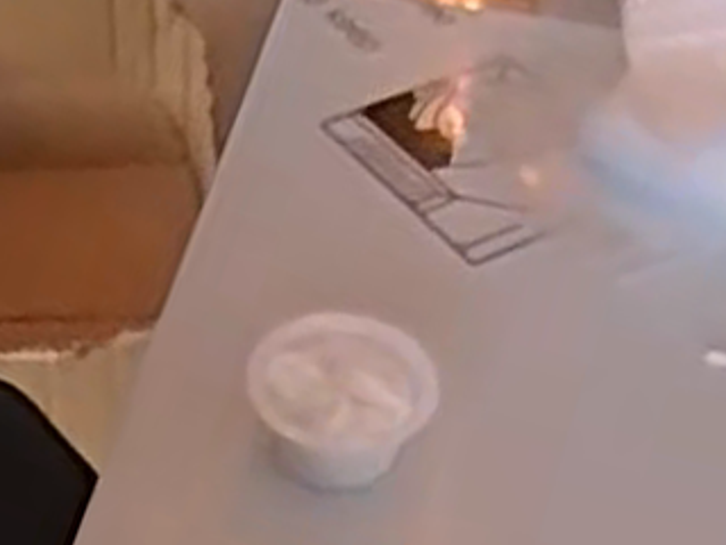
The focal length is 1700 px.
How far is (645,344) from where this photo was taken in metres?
0.55

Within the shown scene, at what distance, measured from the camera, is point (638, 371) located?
0.54 metres

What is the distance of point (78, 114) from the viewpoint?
4.124 feet

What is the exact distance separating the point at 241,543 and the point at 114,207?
796 millimetres

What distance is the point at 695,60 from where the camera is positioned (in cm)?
63.1

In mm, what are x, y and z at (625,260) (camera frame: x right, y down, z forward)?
(89, -4, 580)

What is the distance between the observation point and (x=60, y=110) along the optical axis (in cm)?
125.4

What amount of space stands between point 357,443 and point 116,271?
2.656 feet

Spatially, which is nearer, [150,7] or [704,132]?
[704,132]

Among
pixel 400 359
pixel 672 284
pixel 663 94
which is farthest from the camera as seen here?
pixel 663 94

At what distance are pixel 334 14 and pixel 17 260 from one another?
25.45 inches

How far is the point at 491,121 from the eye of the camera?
24.61 inches

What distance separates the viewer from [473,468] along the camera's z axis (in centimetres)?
51.6

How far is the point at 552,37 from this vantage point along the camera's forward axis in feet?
2.21

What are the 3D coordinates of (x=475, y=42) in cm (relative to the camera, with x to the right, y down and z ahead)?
(4.4, -9.1, 66.9)

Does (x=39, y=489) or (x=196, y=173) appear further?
(x=196, y=173)

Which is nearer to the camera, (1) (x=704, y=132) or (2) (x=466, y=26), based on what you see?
(1) (x=704, y=132)

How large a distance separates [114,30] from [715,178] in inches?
28.46

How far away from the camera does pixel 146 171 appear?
1266 mm

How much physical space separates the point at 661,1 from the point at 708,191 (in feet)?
0.29

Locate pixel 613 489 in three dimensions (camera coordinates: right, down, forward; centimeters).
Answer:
(7.4, 6.4, 50.4)

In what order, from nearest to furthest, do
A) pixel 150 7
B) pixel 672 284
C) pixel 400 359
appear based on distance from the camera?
pixel 400 359 < pixel 672 284 < pixel 150 7

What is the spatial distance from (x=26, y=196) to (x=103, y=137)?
0.242 ft
